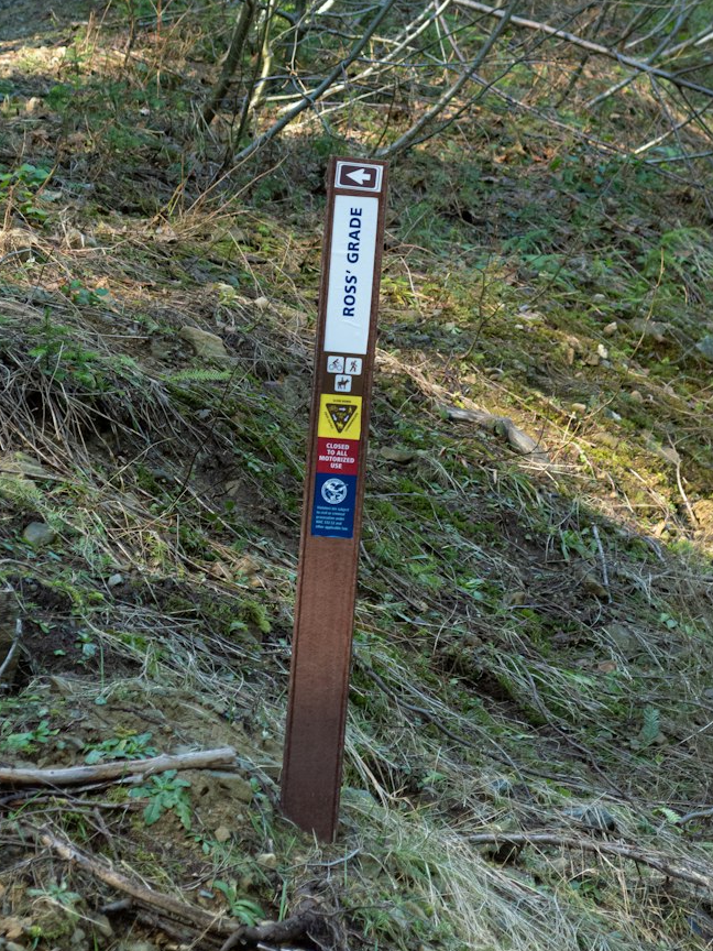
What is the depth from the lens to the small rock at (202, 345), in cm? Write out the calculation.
Edges: (179, 333), (230, 357)
Actual span across the view: about 23.4 cm
Span in the image = sqrt((230 - 179)^2 + (357 - 333)^2) = 56 px
Focal length: about 1320 px
Distance = focal length * actual span / span in the image = 1320 * 23.4 / 56 = 551.6 cm
